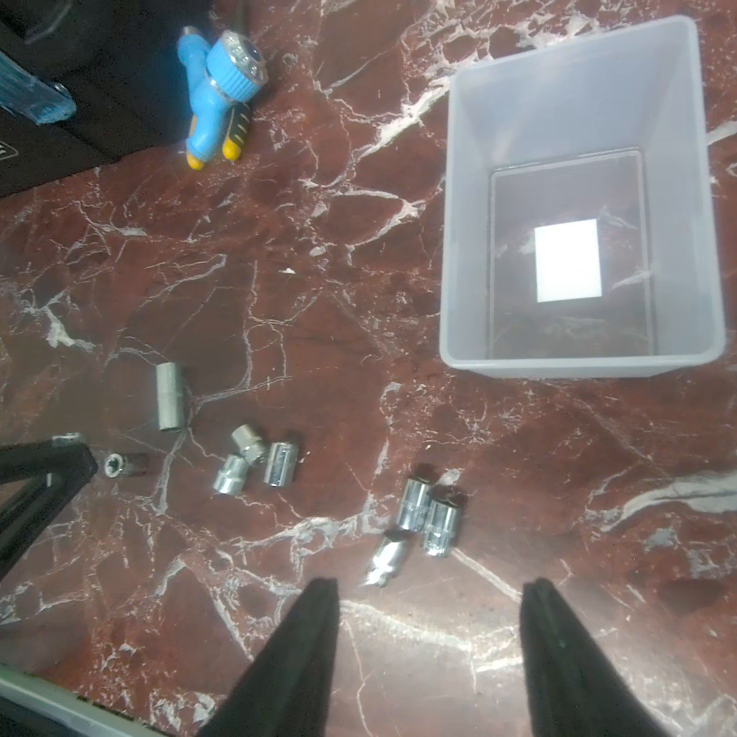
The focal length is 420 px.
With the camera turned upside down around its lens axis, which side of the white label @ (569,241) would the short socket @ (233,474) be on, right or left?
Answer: right
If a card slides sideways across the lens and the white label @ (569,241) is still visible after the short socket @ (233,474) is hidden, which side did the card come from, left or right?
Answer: left
